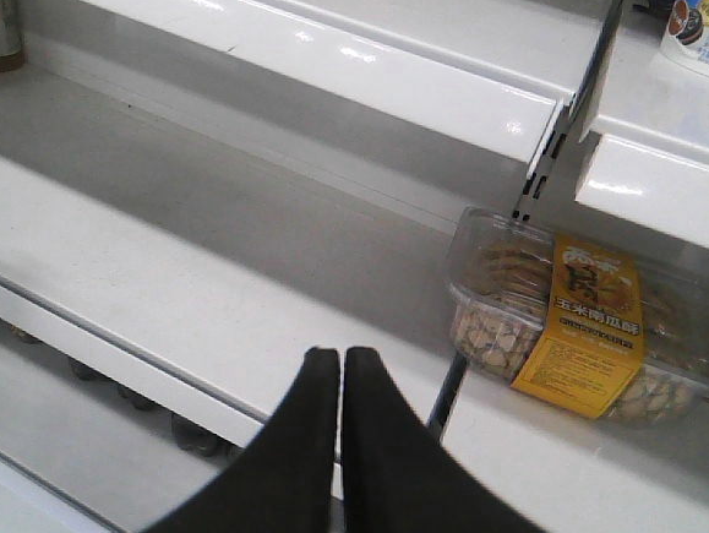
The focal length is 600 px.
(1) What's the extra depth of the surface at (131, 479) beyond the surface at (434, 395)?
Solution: Just about 23.1 centimeters.
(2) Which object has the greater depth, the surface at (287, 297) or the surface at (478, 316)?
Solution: That would be the surface at (287, 297).
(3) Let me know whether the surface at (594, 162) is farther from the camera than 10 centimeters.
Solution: yep
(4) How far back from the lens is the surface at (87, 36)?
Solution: Looks like 79.9 centimeters.
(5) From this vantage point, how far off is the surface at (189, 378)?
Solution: The depth is 48.1 centimeters.
